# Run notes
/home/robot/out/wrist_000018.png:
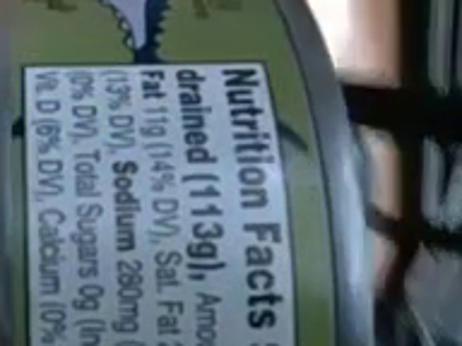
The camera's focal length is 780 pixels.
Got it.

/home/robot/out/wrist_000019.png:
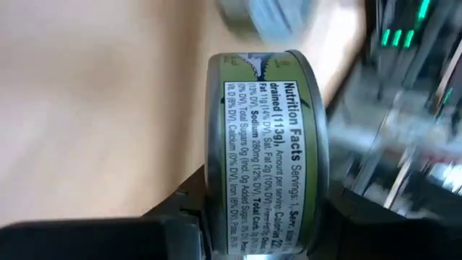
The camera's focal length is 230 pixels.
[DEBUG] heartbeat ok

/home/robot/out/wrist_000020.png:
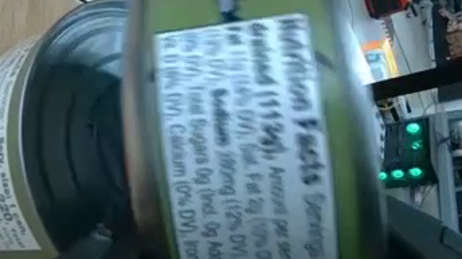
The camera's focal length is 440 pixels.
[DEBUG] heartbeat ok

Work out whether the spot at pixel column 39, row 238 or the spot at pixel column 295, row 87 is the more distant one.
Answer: the spot at pixel column 39, row 238
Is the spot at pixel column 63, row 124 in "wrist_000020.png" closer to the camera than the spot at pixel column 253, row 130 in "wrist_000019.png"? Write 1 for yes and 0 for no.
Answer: 0
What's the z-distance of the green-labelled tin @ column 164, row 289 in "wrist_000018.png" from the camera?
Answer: around 7.0 cm
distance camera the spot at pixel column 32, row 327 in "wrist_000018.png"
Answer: around 6.7 cm
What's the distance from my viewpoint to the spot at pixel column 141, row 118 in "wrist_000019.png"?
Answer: around 21.1 cm
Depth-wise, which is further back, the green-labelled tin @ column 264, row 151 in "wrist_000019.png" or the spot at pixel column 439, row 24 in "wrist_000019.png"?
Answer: the spot at pixel column 439, row 24 in "wrist_000019.png"
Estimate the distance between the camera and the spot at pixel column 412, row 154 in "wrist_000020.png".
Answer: around 322.1 cm
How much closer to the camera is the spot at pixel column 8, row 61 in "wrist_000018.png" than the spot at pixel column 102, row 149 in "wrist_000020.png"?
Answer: 3.5 cm
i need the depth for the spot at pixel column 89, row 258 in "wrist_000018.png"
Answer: around 6.9 cm
